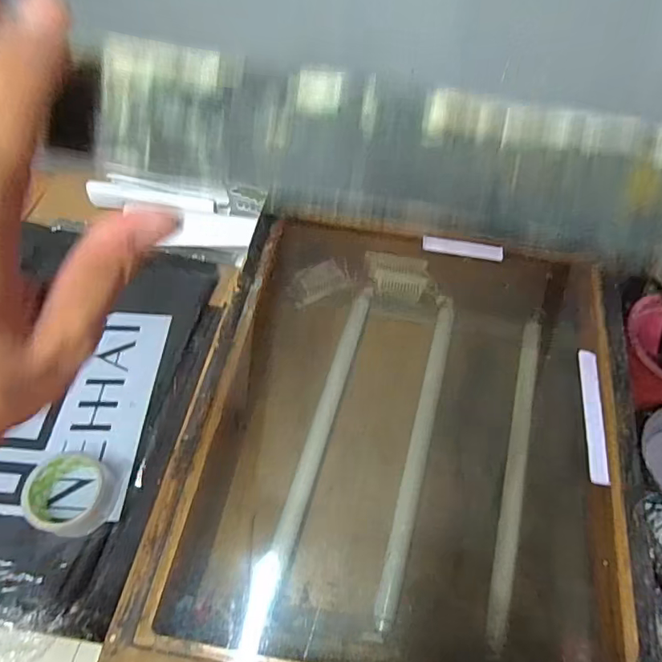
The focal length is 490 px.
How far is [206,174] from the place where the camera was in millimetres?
164

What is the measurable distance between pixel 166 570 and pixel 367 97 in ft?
1.553

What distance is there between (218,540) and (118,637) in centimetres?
16.9

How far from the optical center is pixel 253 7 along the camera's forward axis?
649mm

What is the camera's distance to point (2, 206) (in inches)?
5.71

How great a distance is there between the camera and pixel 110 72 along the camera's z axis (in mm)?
159

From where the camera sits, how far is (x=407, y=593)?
0.565m

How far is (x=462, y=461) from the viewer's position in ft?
2.153

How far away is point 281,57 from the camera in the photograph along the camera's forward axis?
0.677 metres

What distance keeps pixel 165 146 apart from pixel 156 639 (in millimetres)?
449

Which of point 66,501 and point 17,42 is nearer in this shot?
point 17,42

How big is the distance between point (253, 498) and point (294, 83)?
22.56 inches

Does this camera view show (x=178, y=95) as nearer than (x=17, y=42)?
No

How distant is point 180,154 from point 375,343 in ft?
1.944

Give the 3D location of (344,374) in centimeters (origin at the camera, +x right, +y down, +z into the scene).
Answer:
(2.1, 6.2, 68.0)

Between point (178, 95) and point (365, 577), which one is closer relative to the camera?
point (178, 95)

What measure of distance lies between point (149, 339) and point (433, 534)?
19.23 inches

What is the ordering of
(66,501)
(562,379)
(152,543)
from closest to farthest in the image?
(152,543) < (66,501) < (562,379)

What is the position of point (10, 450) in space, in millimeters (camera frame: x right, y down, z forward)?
(-405, 154, 643)

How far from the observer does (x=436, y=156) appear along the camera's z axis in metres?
0.153

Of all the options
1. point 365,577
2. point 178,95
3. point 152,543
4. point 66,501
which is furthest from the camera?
point 66,501

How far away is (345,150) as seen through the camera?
15.6 centimetres

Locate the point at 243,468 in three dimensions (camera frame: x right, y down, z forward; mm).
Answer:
(-113, 183, 648)
